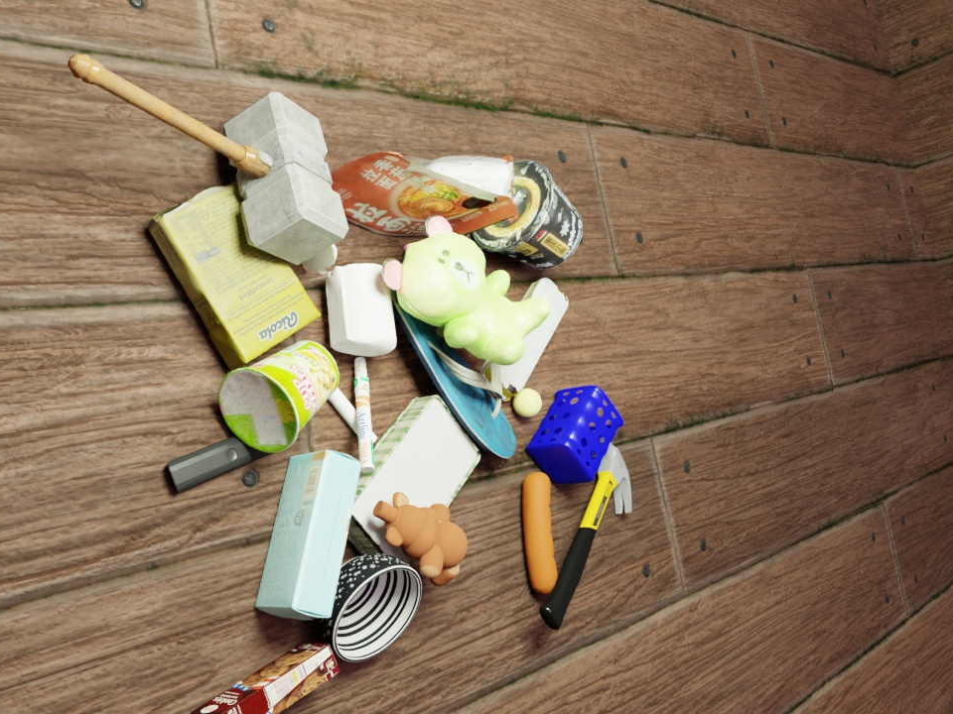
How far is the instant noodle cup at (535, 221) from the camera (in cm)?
128.3
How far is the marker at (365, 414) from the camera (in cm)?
106.5
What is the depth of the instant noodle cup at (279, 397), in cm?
97.7
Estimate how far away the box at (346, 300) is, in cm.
106.4
